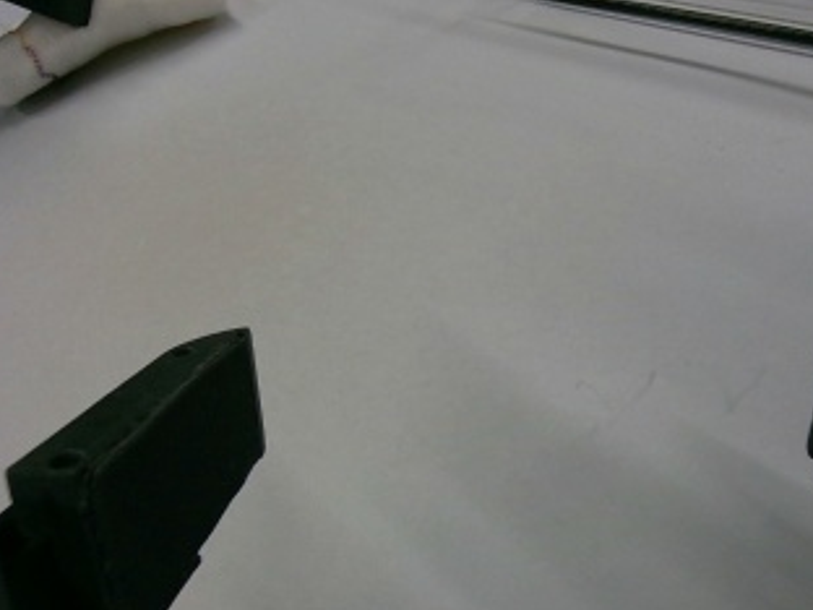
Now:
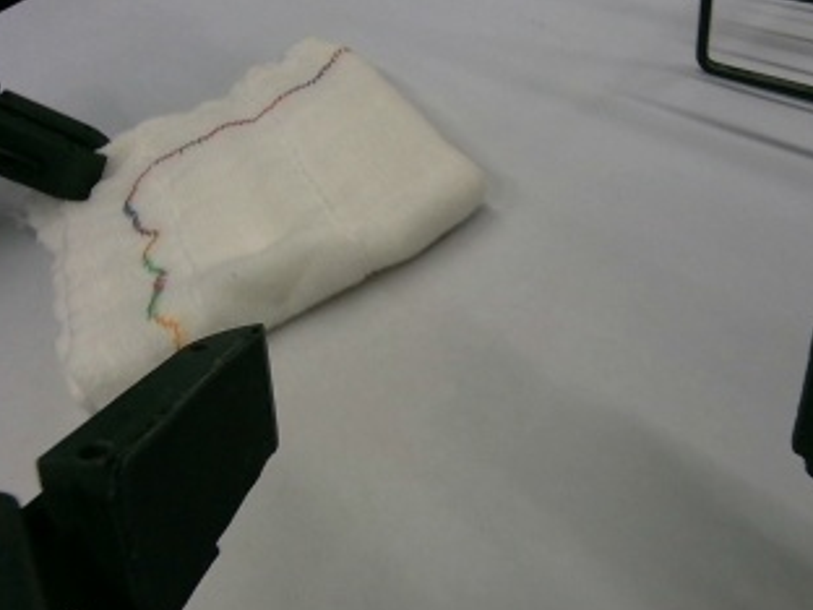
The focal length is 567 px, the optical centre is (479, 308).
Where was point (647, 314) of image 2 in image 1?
[455, 152]
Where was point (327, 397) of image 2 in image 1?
[217, 223]
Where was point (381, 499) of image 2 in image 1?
[244, 276]
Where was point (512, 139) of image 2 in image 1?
[386, 54]
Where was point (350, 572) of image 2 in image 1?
[214, 318]
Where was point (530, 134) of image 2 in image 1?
[400, 49]
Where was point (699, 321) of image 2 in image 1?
[490, 153]
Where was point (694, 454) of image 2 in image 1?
[464, 229]
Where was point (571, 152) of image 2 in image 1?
[427, 58]
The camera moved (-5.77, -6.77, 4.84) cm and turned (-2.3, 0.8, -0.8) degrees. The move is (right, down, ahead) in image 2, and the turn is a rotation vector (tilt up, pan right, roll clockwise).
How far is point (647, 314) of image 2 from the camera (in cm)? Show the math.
In image 1: (455, 152)
Lens distortion: small
With the camera's turn undone = (455, 152) rotated by (2.3, -0.8, 0.8) degrees = (449, 127)
Parallax in x = 449 - 647 = -198 px
Pixels from centre = 449 - 479 = -30 px
Depth = (focal length · move right - pixels from centre · move ahead) / parallax = (567 · (-5.77) - (-30) · 4.84) / (-198) = (-3271.59 - (-145.2)) / (-198) = -3126.39 / (-198) = 15.8 cm
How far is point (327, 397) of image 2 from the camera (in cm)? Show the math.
In image 1: (217, 223)
Lens distortion: small
With the camera's turn undone = (217, 223) rotated by (2.3, -0.8, 0.8) degrees = (207, 195)
Parallax in y = 195 - 397 = -202 px
Pixels from centre = 195 - 308 = -113 px
Depth = (focal length · move down - pixels from centre · move ahead) / parallax = (567 · (-6.77) - (-113) · 4.84) / (-202) = (-3838.59 - (-546.92)) / (-202) = -3291.67 / (-202) = 16.3 cm
